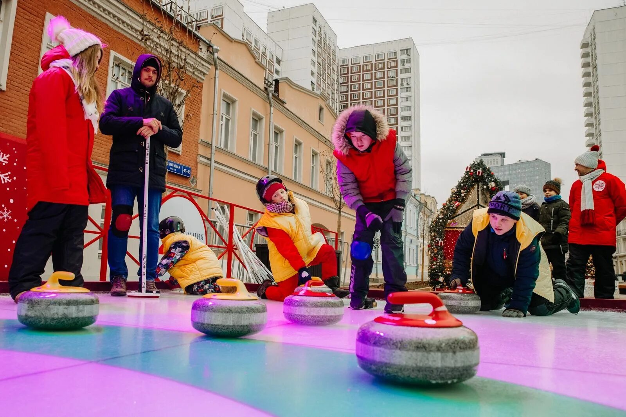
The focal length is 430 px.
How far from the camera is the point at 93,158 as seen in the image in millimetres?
9055

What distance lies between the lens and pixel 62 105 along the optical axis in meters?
2.47

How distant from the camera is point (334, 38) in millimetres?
57375

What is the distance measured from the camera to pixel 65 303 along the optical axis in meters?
1.55

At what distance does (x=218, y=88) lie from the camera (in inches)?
528

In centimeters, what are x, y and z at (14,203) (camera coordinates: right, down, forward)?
(-302, -6, 435)

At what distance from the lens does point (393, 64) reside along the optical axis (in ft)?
212

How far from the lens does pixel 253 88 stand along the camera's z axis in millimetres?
15492

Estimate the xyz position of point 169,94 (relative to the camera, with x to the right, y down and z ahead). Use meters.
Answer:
(-2.84, -2.25, 8.51)

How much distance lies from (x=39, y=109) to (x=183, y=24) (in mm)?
9668

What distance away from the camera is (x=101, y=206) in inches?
368

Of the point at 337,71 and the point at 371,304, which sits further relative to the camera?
the point at 337,71

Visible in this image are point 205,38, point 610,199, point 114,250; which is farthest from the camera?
point 205,38

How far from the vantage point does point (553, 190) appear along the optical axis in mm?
5980

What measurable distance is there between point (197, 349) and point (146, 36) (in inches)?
347

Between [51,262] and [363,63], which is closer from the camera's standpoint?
[51,262]

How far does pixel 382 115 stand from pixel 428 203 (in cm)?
4529

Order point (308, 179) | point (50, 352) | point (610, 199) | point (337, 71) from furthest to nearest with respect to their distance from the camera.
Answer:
1. point (337, 71)
2. point (308, 179)
3. point (610, 199)
4. point (50, 352)

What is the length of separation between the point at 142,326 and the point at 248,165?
43.9 feet

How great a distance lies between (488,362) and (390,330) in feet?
1.80

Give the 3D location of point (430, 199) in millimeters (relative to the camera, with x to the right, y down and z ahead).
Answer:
(13034, -951, 47531)

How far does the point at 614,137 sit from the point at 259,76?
2301 inches
